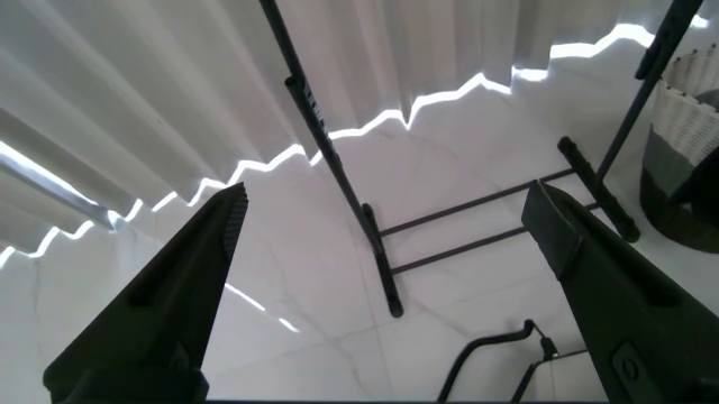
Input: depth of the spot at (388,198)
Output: about 130.2 cm
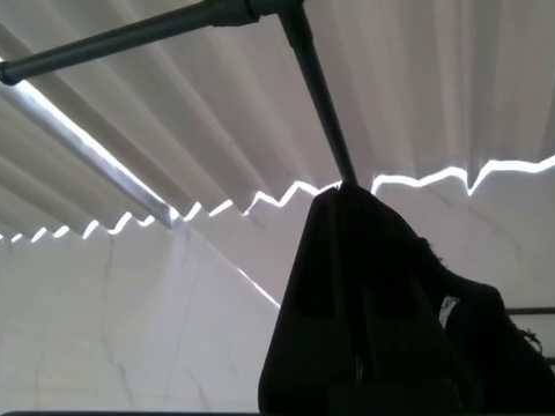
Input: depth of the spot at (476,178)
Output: about 129.7 cm
